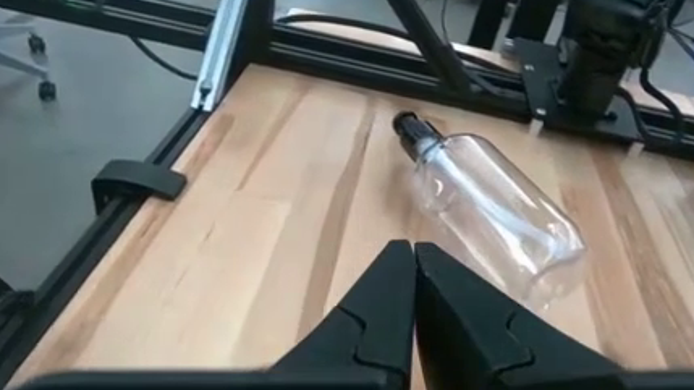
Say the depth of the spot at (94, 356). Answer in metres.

0.290

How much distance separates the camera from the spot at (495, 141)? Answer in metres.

0.524

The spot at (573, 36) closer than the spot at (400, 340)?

Nope

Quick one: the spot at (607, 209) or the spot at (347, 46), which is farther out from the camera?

spot at (347, 46)

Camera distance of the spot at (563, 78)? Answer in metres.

0.547

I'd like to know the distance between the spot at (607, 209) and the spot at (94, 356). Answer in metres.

0.411

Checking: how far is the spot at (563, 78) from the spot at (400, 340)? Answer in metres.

0.549

